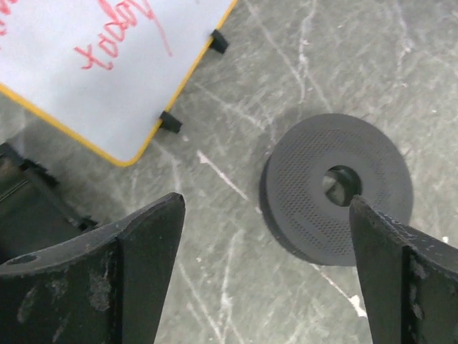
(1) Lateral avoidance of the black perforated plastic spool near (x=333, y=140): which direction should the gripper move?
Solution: left
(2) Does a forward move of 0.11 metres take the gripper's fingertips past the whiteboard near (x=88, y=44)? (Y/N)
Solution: N
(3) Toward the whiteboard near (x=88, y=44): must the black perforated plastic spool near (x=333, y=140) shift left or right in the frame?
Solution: left
